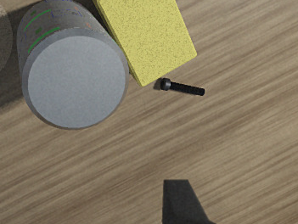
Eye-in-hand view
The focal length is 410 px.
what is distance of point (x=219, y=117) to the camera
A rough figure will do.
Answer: 18in or so.
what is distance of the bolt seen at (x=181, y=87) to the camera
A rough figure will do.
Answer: 16in or so.
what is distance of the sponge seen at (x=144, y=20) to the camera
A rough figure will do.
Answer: 14in or so.
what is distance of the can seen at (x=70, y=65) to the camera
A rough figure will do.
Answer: 10in or so.
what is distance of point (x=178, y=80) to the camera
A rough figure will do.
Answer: 17in or so.
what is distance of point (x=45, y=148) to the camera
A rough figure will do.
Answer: 16in or so.
